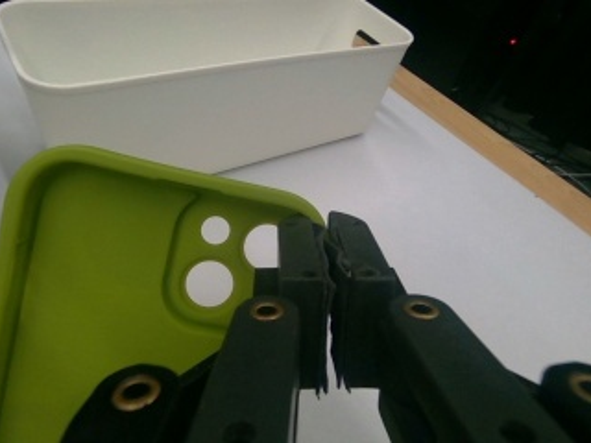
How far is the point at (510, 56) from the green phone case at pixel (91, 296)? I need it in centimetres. 165.2 centimeters
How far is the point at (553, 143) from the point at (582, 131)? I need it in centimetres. 11.6 centimeters
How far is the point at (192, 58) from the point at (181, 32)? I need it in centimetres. 2.5 centimeters
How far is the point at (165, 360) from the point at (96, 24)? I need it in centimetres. 26.1 centimeters
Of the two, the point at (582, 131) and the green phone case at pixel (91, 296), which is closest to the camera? the green phone case at pixel (91, 296)
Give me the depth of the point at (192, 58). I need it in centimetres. 32.7 centimeters
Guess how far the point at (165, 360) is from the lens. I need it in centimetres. 9.6 centimeters
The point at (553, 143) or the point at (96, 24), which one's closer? the point at (96, 24)
